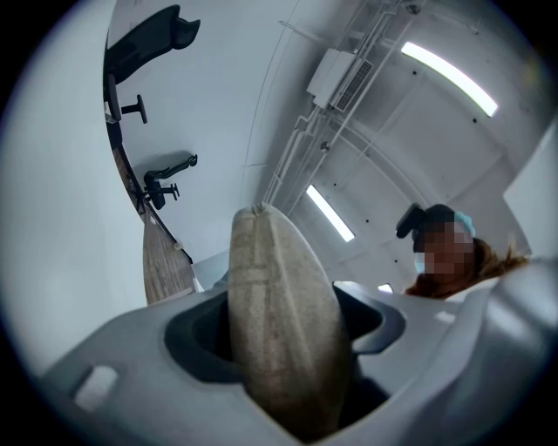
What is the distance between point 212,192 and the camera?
258.9cm

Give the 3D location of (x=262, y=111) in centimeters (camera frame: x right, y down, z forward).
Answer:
(-37.1, -182.5, 178.4)

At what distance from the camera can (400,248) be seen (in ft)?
6.673

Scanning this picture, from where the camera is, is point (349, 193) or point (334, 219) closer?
point (334, 219)

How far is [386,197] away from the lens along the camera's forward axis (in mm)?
1981

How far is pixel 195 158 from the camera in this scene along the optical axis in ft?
5.460

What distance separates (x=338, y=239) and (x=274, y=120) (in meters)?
3.031

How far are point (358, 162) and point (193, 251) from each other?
516.6 centimetres

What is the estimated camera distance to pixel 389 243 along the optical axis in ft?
7.216

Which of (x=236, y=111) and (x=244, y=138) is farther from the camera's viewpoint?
(x=244, y=138)

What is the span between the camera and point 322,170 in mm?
2878

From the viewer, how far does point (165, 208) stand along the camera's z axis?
2.026m

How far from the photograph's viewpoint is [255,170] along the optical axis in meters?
2.849

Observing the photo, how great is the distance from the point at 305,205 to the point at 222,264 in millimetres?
3734

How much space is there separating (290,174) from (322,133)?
124.5cm

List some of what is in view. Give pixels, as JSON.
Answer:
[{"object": "case", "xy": [281, 330]}]

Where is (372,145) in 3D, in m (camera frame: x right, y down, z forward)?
(1.408, -1.227, 1.712)

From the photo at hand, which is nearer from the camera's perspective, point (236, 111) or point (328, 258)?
point (236, 111)
